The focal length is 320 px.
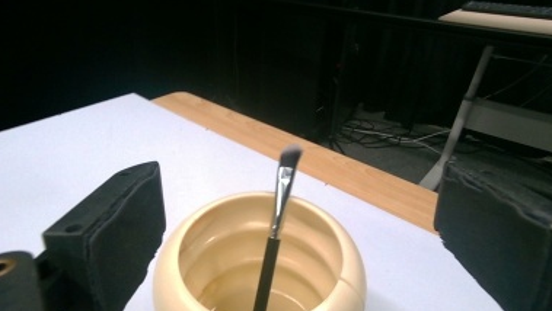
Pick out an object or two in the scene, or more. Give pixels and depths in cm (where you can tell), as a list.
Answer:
- thin black brush (274, 249): 17.4 cm
- cream holder (258, 268)
- white table (50, 170): 35.6 cm

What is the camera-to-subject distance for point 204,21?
1.36 metres

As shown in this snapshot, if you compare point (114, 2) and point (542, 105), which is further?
point (542, 105)

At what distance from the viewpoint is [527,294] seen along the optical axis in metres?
0.06

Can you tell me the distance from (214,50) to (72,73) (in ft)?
1.98

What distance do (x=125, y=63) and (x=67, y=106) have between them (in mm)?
260

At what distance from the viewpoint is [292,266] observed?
22.0cm

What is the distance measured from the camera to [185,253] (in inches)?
6.41

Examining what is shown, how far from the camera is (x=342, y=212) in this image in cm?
32.3

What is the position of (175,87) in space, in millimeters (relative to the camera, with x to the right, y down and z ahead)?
(-444, -299, 1390)

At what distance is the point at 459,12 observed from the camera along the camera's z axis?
1096 millimetres

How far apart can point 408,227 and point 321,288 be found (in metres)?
0.15

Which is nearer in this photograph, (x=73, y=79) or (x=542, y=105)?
(x=73, y=79)

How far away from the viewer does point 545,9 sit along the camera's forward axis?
1071 mm

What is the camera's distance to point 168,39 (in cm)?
128.2

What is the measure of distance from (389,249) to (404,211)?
83 mm

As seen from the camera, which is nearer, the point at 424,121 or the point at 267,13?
the point at 267,13

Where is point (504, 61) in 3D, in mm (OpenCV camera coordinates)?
(954, -392, 1328)
